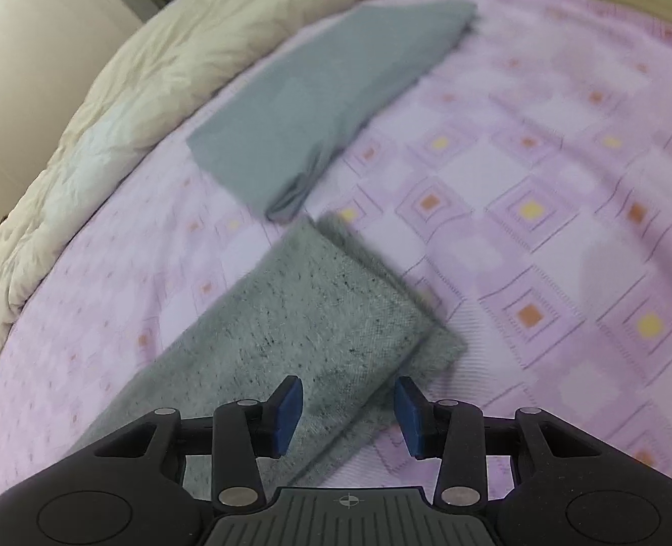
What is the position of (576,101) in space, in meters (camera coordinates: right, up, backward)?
(0.151, 0.113, -0.186)

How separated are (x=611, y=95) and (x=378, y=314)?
0.683ft

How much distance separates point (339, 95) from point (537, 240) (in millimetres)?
210

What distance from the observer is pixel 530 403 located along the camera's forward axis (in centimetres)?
12.4

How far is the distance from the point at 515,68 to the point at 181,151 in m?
0.41

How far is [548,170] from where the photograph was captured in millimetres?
171

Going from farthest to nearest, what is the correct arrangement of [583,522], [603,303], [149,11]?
[149,11] → [603,303] → [583,522]

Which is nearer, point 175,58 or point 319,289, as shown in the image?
point 319,289

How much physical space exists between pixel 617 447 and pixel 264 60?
0.60 m

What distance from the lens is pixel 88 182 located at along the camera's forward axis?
0.55m

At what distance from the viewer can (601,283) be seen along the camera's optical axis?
0.427ft

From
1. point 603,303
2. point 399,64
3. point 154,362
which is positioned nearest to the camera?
point 603,303

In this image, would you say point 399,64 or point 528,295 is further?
point 399,64

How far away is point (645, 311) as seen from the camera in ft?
0.37

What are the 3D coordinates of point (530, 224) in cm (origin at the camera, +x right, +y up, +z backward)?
(9.2, 2.5, -16.1)

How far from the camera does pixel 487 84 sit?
0.766ft

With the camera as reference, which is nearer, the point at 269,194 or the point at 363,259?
the point at 363,259

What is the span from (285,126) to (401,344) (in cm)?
22.5

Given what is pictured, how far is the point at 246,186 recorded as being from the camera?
0.29 m

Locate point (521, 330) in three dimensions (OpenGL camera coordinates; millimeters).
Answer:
(77, -23, -141)

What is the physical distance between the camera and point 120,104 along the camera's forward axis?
24.50 inches

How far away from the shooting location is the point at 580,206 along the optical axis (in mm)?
152
